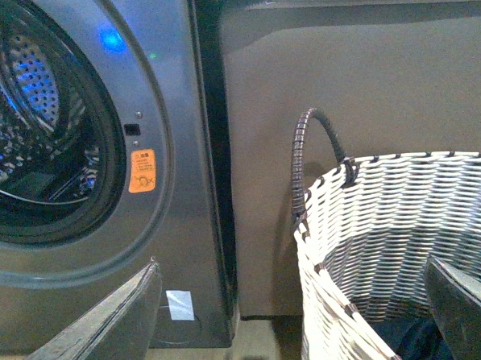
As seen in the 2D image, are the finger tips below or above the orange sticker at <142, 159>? below
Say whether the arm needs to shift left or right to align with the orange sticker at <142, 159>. left
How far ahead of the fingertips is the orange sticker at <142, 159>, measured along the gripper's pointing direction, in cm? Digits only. 31.1
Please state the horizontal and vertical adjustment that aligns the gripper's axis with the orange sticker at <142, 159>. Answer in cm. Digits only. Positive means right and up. [-16.1, -9.9]
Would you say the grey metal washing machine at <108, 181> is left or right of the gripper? left
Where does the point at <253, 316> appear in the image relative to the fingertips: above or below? below
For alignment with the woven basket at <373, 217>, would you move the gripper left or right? right
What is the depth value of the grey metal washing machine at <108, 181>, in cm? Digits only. 44.3
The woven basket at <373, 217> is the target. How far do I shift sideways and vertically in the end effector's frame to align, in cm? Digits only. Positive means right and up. [15.2, -18.1]
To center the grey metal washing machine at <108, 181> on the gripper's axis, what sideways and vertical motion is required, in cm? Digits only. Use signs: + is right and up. [-21.7, -13.6]
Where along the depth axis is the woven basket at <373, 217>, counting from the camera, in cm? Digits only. 44.6
